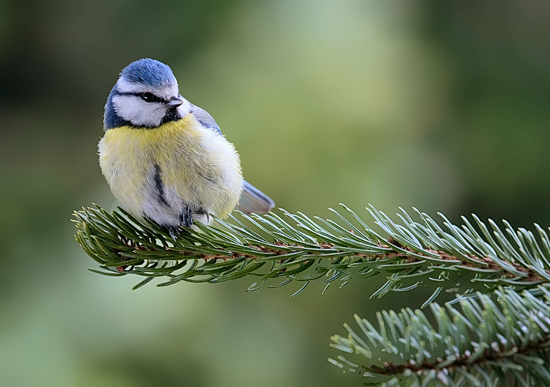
What is the Euclidean distance between the bird at (169, 154) and point (56, 221)? I need it in inches. Leave out the unit. 6.5
Out of the bird and point (18, 236), which is closer in? bird
Tell me how far into the scene point (387, 200) sits, measured from the camera. I need it in inches. Leave out the unit. 16.2
